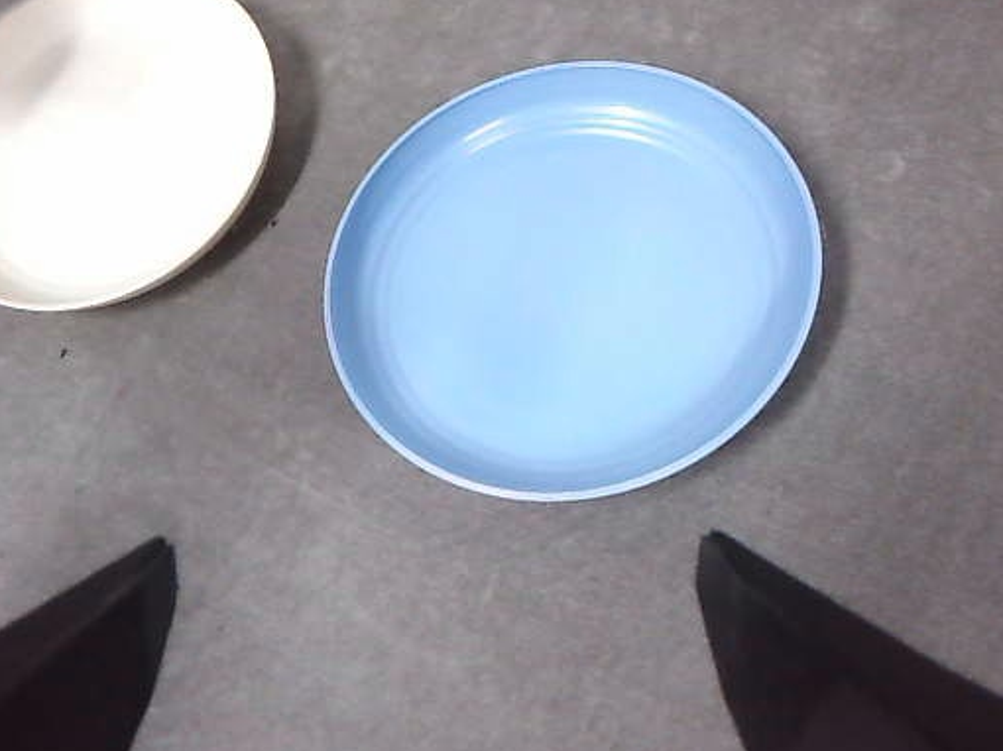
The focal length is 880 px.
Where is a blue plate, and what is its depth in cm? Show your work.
Location: (575, 274)
Edge pixels: (338, 372), (809, 190)
Size in pixels = √((809 - 338)² + (372 - 190)²) = 505 px
True size ≈ 19.9 cm
Distance = focal length · true size / size in pixels = 880 · 19.9 / 505 = 34.7 cm
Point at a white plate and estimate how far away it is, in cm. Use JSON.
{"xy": [97, 138], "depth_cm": 48.9}
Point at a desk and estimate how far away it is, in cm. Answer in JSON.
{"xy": [284, 628], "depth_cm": 35.5}
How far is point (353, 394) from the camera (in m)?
0.364
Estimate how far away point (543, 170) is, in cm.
40.2
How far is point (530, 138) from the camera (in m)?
0.407
